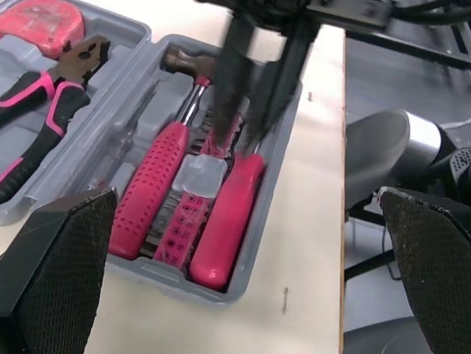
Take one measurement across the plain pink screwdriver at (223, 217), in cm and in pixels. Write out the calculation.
Actual span ~ 2.2 cm
Opposite edges: (211, 213), (247, 226)
Apparent span = sqrt((247 - 211)**2 + (226 - 213)**2) = 38 px
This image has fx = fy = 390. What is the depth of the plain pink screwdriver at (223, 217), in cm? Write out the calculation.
Distance from the camera = focal length * actual span / apparent span = 390 * 2.2 / 38 = 22.6 cm
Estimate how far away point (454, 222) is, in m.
0.07
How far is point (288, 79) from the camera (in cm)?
18.9
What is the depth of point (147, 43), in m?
0.31
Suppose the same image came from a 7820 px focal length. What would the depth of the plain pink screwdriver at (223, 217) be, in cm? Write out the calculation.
Distance from the camera = focal length * actual span / apparent span = 7820 * 2.2 / 38 = 452.7 cm
